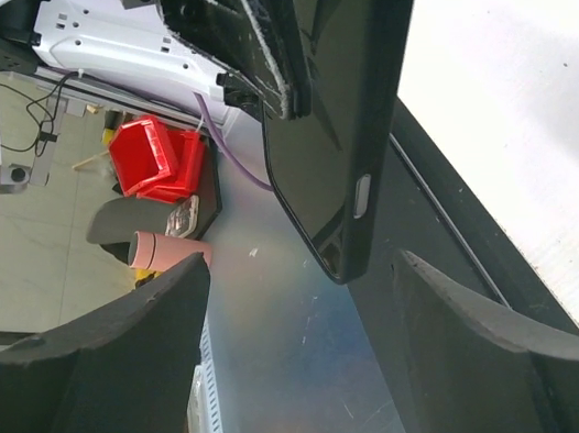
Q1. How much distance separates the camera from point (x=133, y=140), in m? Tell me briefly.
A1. Measured from the camera, point (x=133, y=140) is 0.847 meters away.

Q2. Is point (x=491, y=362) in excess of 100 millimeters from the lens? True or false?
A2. false

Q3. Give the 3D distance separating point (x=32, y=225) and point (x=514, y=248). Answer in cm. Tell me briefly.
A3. As the crow flies, point (x=32, y=225) to point (x=514, y=248) is 306.5 centimeters.

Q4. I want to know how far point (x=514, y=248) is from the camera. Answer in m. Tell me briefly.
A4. Point (x=514, y=248) has a depth from the camera of 0.309 meters.

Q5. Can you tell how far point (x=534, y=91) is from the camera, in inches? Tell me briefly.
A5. The camera is separated from point (x=534, y=91) by 12.5 inches.

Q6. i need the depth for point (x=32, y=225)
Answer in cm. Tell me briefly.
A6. The camera is separated from point (x=32, y=225) by 278.5 centimeters.

